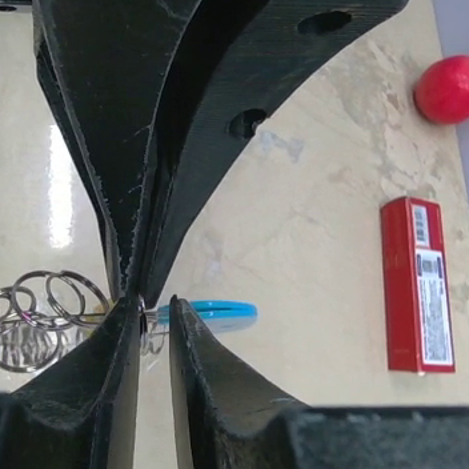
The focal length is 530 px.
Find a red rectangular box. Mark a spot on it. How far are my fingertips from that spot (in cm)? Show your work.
Where the fingertips would meet: at (153, 307), depth ≈ 14.9 cm
Red rectangular box: at (412, 235), depth ≈ 55.8 cm
Forward = object depth - fingertip depth = 55.8 - 14.9 = 40.9 cm
Right of the fingertips ≈ 27.3 cm
Down from the fingertips ≈ -2.7 cm
Straight-line distance = √(forward² + right² + down²) = √(40.9² + 27.3² + (-2.7)²) = 49.2 cm
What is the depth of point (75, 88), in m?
0.091
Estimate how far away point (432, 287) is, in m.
0.551
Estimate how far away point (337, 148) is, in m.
0.602
